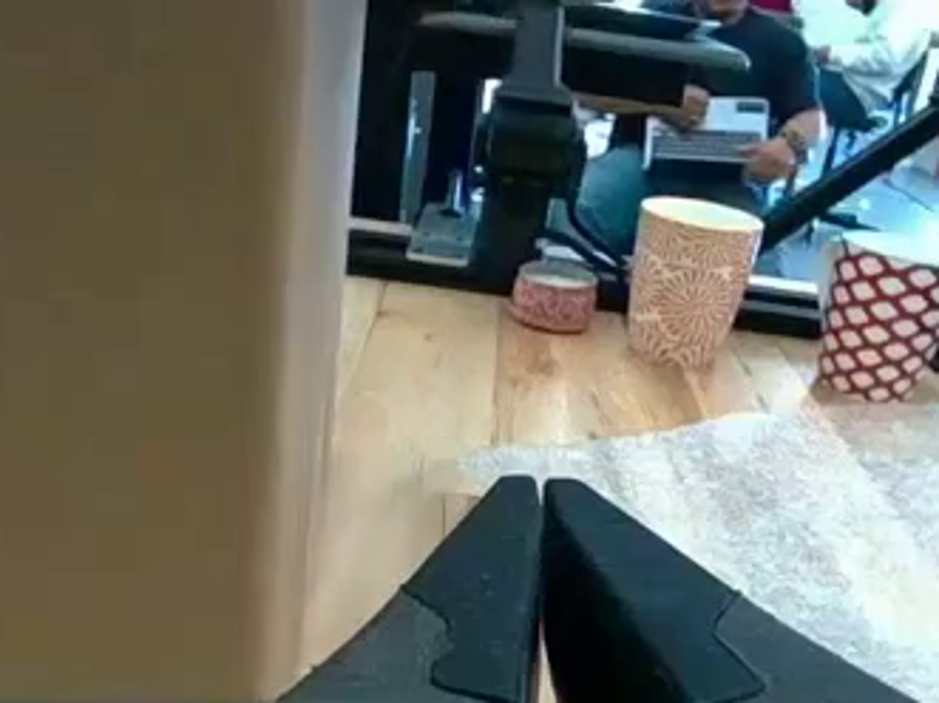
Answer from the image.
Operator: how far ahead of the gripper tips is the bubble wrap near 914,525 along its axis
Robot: 32.4 centimeters
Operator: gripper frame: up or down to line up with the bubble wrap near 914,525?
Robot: down
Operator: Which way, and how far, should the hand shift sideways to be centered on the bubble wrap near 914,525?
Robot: 22.3 centimeters to the right
